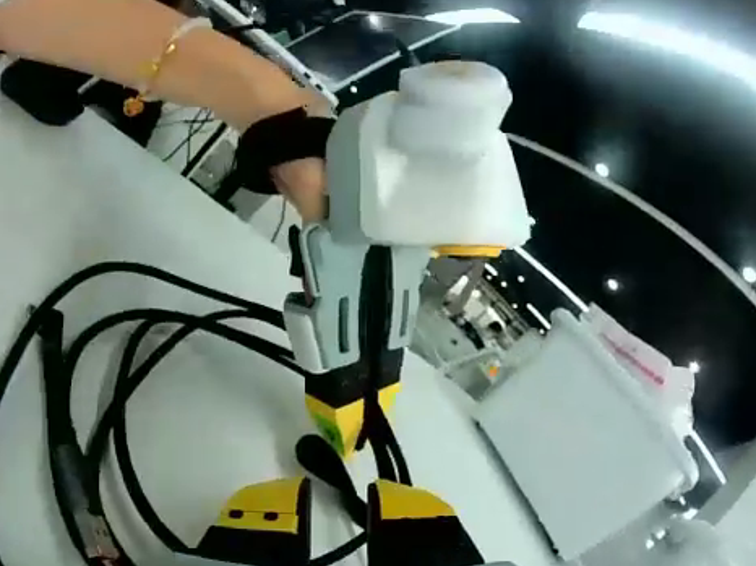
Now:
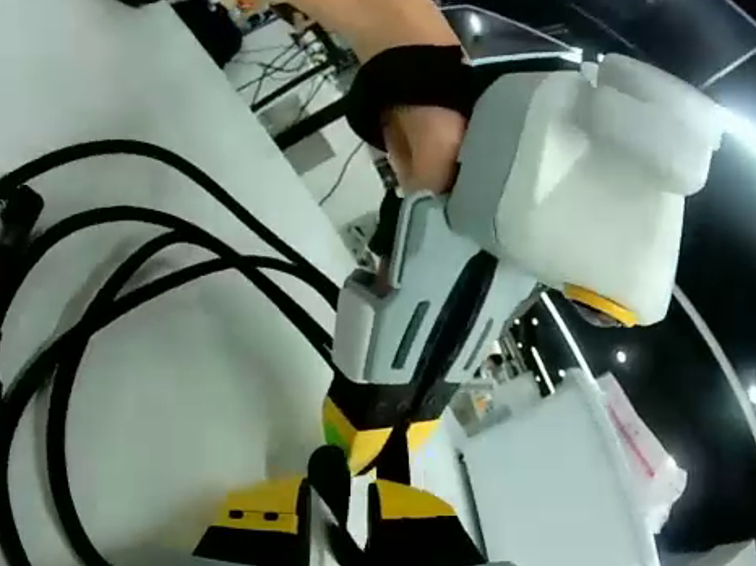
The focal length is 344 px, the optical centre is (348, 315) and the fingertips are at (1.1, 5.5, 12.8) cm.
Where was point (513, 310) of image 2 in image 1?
[421, 277]
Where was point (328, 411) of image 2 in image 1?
[309, 403]
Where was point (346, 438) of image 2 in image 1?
[329, 418]
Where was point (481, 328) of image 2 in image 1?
[400, 299]
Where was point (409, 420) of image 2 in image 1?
[376, 389]
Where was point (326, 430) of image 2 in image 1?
[314, 419]
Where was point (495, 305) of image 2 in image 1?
[404, 279]
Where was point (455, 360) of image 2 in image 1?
[390, 330]
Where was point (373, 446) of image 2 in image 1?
[355, 419]
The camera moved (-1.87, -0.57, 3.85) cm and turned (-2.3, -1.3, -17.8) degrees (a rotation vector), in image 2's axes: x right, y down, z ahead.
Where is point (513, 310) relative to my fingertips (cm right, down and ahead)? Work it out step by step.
Match in image 1: (421, 277)
Lens distortion: too large to triangulate
Depth by eye ≈ 14.3 cm
Right of the camera ≈ 7.5 cm
Down from the camera ≈ -0.2 cm
Offset = (right, down, depth) - fingertips = (7.5, -0.2, 14.3) - (1.1, 5.5, 12.8) = (6.4, -5.7, 1.5) cm
Is that point where the fingertips would close? no
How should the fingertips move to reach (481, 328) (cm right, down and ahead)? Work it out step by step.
Match in image 1: (400, 299)
Lens distortion: too large to triangulate
Depth by eye ≈ 13.7 cm
Right of the camera ≈ 5.6 cm
Down from the camera ≈ 0.5 cm
Offset = (right, down, depth) - fingertips = (5.6, 0.5, 13.7) - (1.1, 5.5, 12.8) = (4.5, -5.0, 0.9) cm
Is that point where the fingertips would close? no
